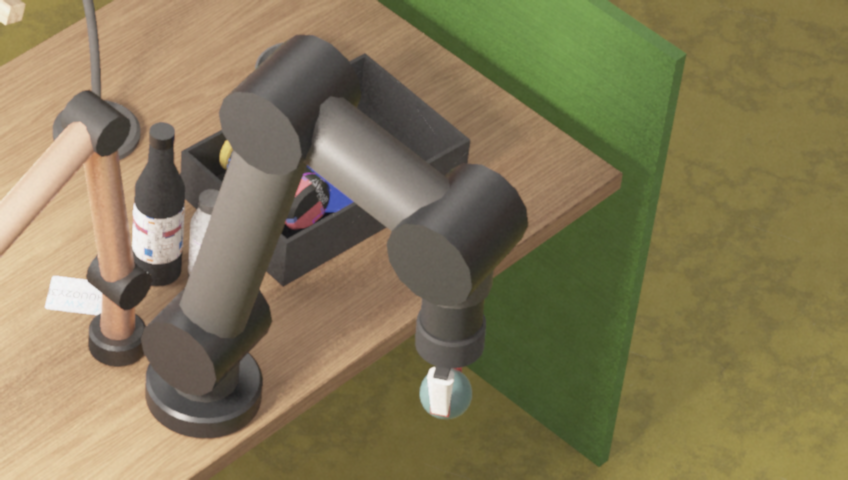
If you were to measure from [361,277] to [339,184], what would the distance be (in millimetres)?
595

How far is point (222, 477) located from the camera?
4519 millimetres

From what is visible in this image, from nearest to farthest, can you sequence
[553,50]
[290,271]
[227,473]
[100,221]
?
[100,221] → [290,271] → [553,50] → [227,473]

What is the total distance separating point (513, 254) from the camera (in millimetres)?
4025

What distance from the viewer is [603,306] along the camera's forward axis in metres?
4.40

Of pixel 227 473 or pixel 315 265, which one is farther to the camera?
pixel 227 473

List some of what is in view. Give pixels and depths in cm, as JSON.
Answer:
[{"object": "card", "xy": [73, 296], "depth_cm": 389.6}]

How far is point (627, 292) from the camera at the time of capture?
4.34m

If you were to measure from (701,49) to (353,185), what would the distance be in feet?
6.44

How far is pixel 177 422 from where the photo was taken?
147.26 inches

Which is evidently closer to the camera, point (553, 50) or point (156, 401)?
point (156, 401)

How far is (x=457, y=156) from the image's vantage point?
404.1cm

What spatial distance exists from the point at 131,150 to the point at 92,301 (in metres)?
0.26

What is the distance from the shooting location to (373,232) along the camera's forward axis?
4009 mm

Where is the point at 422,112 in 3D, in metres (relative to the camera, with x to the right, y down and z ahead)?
(-0.002, -0.160, 4.085)

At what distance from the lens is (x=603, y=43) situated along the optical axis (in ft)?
13.54

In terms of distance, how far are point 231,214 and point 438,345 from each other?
270 mm

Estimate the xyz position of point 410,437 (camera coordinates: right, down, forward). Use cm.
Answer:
(-1.9, 28.0, 460.1)
